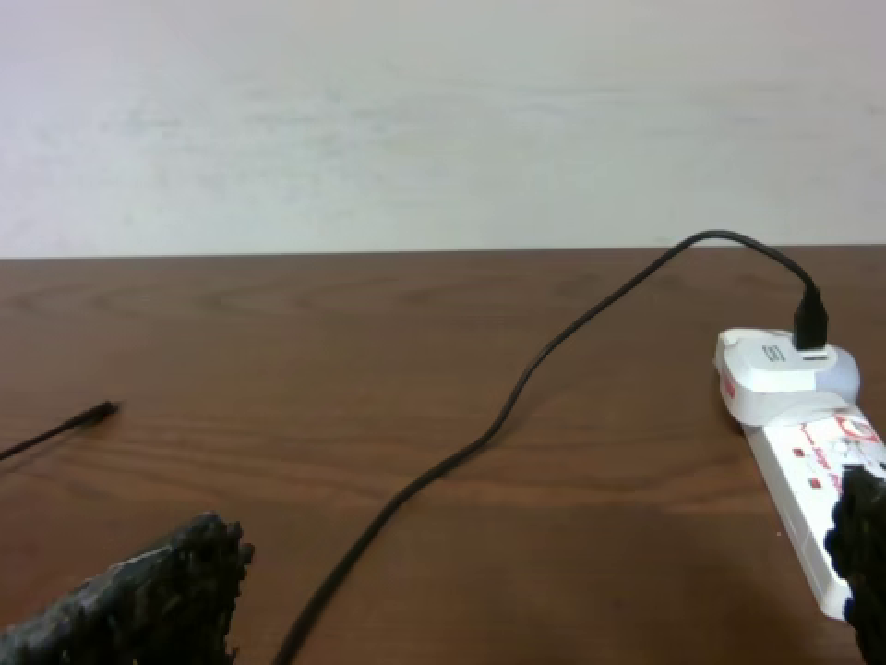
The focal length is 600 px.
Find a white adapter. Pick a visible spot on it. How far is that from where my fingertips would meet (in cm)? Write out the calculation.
Where the fingertips would meet: pixel (510, 549), depth ≈ 9.5 cm
White adapter: pixel (789, 388), depth ≈ 31.3 cm
Forward = object depth - fingertip depth = 31.3 - 9.5 = 21.8 cm
Right of the fingertips ≈ 14.6 cm
Down from the fingertips ≈ -0.4 cm
Straight-line distance = √(forward² + right² + down²) = √(21.8² + 14.6² + (-0.4)²) = 26.2 cm
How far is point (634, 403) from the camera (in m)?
0.390
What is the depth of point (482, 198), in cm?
58.7
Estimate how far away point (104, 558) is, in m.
0.302
